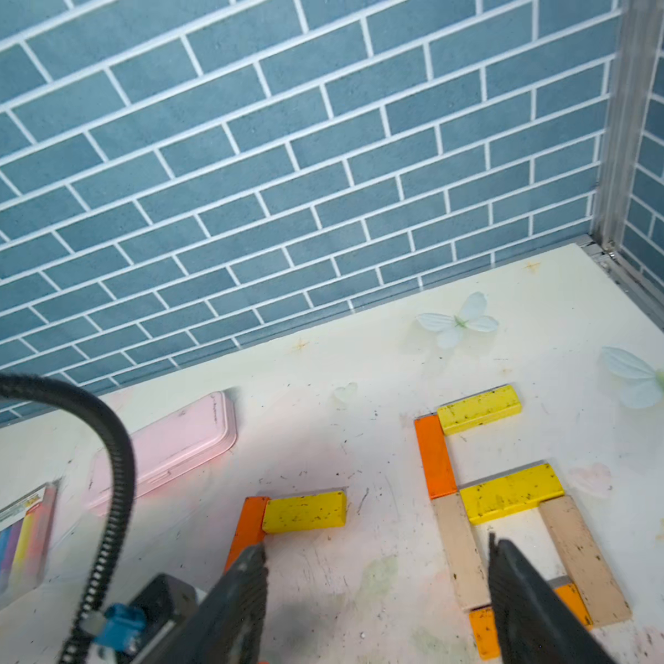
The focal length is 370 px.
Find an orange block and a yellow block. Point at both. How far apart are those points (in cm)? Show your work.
Orange block: pixel (427, 425), depth ≈ 43.2 cm
Yellow block: pixel (493, 404), depth ≈ 42.5 cm
Offset in the image plane ≈ 7.8 cm
Depth offset = 43.2 - 42.5 = 0.7 cm
Straight-line distance = sqrt(offset in the image plane^2 + depth offset^2) = sqrt(7.8^2 + 0.7^2) = 7.8 cm
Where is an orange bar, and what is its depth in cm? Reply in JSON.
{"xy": [482, 634], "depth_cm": 29.6}
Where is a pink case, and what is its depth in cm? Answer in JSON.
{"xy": [195, 434], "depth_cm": 50.0}
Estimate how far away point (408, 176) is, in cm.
51.9
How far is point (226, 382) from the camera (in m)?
0.607
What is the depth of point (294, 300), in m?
0.631
